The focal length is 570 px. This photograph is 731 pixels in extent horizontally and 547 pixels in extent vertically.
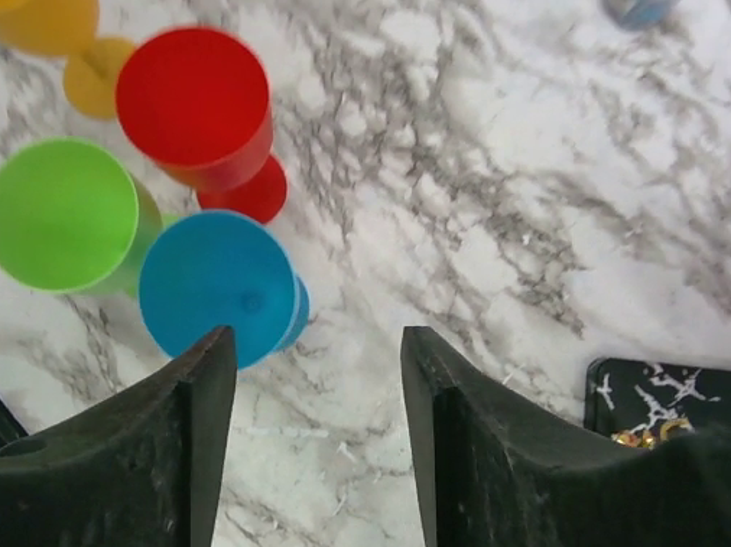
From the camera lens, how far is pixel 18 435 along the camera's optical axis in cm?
43.3

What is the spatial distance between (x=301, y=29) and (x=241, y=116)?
0.181 meters

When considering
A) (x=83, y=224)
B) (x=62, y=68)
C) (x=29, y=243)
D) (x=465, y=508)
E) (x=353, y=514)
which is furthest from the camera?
(x=62, y=68)

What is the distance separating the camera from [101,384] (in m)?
0.439

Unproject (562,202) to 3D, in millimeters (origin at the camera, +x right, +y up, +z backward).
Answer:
(164, 59, -477)

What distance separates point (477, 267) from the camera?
46.6cm

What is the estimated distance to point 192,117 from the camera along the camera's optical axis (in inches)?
13.80

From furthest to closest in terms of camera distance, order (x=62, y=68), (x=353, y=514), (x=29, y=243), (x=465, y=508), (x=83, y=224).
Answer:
(x=62, y=68), (x=353, y=514), (x=83, y=224), (x=29, y=243), (x=465, y=508)

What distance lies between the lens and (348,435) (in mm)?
445

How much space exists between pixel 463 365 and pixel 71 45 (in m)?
0.367

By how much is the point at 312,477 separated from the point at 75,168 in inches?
10.98

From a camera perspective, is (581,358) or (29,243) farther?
(581,358)

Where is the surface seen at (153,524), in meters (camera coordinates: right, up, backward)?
(-0.030, -0.036, -0.081)

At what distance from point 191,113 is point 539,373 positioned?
1.064ft

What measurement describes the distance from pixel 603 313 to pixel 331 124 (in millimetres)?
272

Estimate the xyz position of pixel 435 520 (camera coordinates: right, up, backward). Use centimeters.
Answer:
(1.3, -4.5, -10.5)

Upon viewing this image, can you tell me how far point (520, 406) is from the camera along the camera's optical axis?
0.302 ft

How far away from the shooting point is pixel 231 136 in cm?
35.7

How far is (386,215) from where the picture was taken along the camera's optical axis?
46.7 cm

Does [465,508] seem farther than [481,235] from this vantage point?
No

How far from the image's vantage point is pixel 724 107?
49.6 centimetres

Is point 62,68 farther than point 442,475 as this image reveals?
Yes

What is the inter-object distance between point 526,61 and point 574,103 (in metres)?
0.054
